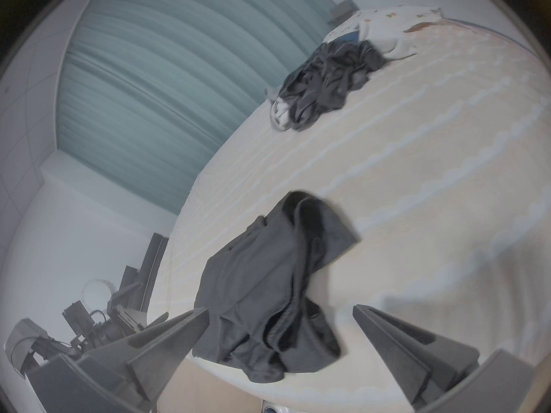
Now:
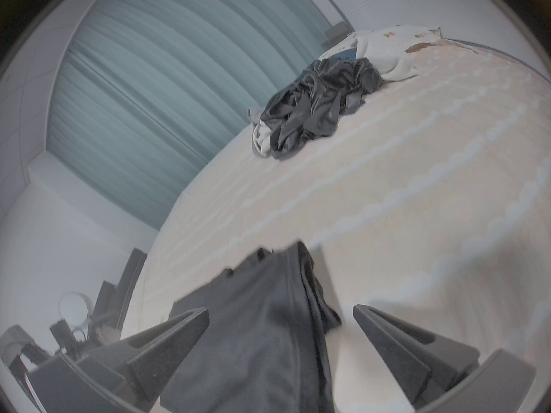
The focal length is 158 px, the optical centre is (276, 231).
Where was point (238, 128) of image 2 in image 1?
[251, 109]
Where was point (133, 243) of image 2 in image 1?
[153, 228]
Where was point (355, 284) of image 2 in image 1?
[364, 206]
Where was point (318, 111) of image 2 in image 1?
[329, 87]
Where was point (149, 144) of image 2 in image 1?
[163, 131]
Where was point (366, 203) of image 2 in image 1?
[370, 154]
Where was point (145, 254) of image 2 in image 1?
[165, 237]
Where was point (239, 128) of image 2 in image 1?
[252, 108]
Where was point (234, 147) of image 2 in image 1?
[249, 126]
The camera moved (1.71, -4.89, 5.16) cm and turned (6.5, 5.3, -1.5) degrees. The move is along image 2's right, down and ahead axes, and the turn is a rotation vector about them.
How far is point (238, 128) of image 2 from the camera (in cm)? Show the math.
In image 1: (251, 109)
Lens distortion: too large to triangulate
Estimated depth ≈ 130.6 cm
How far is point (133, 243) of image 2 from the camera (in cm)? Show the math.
In image 1: (153, 228)
Lens distortion: too large to triangulate
Estimated depth ≈ 188.8 cm
